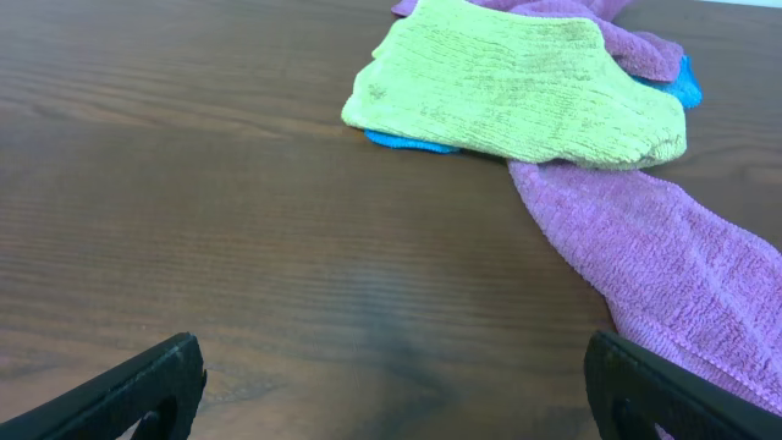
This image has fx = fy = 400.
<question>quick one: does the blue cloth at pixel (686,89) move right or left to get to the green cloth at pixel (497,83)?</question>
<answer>left</answer>
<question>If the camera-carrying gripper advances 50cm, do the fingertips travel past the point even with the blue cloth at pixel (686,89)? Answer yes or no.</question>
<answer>yes</answer>
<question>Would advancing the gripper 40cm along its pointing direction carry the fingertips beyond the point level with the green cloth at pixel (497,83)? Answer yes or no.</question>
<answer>yes</answer>
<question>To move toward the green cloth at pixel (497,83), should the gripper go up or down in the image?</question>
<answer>up</answer>
